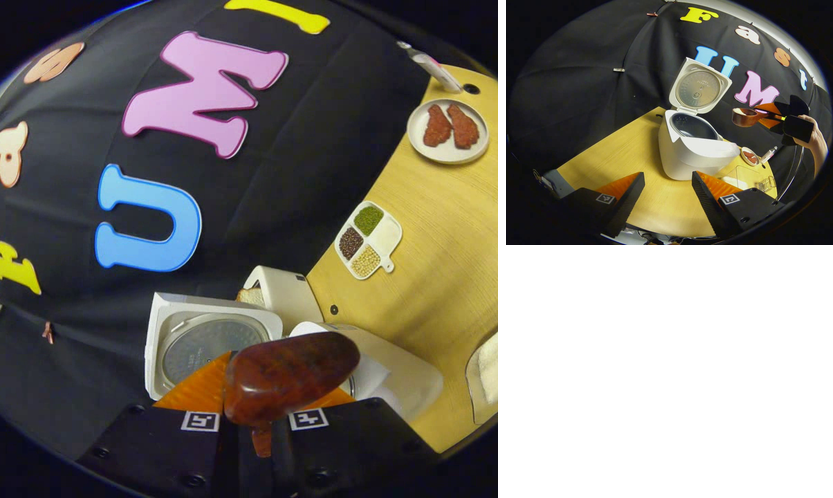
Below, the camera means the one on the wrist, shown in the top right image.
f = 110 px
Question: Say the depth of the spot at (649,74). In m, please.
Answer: 0.750 metres.

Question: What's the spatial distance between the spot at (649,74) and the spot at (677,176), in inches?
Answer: 30.5 inches.

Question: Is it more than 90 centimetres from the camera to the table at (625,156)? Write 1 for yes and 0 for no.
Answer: 0

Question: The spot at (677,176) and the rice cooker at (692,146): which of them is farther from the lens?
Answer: The spot at (677,176).

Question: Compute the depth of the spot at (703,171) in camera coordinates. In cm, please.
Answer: 29.3 centimetres.

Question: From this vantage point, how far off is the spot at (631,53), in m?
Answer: 0.644 metres.

